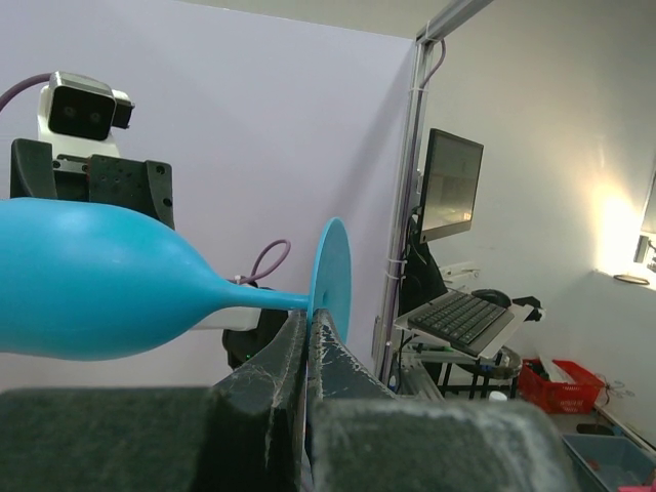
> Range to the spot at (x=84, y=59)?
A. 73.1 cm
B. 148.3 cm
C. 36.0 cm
A. 73.1 cm
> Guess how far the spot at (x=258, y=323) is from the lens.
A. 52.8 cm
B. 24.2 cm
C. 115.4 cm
A. 52.8 cm
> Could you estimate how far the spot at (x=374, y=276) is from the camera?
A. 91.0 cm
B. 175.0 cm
A. 91.0 cm
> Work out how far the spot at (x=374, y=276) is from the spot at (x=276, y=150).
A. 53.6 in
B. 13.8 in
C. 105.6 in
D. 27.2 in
B. 13.8 in
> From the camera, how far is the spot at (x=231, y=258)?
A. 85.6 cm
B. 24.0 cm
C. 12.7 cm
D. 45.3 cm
A. 85.6 cm
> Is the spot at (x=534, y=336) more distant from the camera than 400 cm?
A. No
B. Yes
A. No
